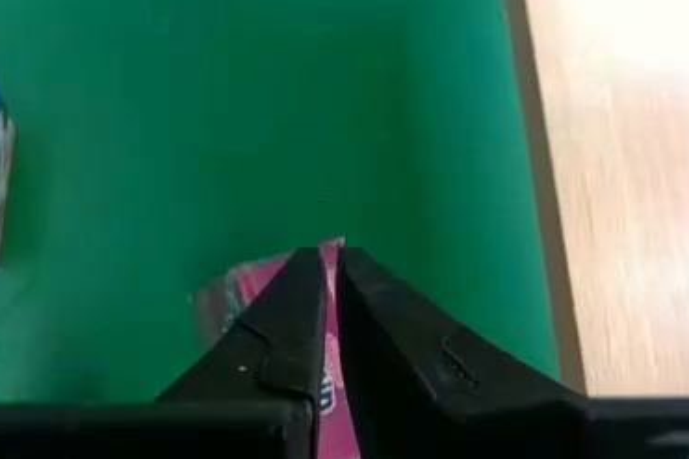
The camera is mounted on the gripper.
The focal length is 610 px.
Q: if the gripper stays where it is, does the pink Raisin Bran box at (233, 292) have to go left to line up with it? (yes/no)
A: no
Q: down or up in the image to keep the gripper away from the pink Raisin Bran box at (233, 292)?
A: up
